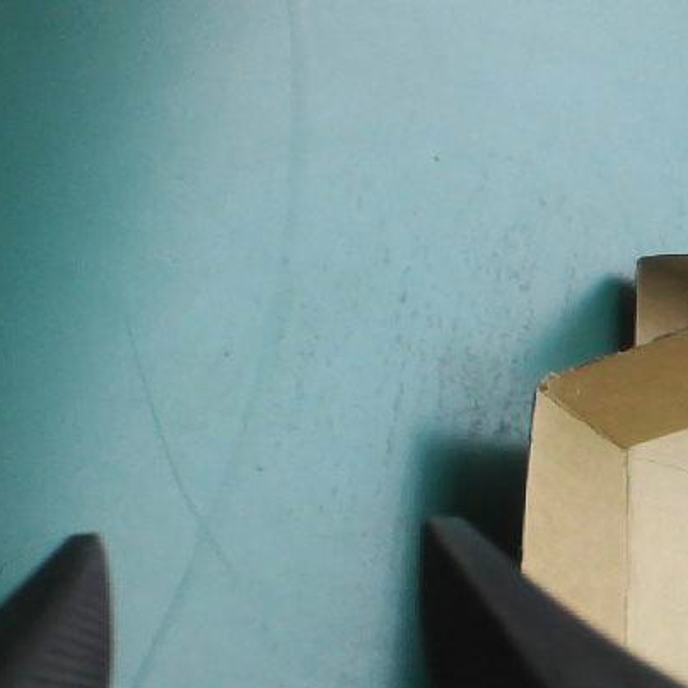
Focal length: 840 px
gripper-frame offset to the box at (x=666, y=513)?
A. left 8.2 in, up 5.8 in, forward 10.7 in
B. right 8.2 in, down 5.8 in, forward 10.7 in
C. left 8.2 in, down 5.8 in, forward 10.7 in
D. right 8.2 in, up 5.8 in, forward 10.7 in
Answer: B
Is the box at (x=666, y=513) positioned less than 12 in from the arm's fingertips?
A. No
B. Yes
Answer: A
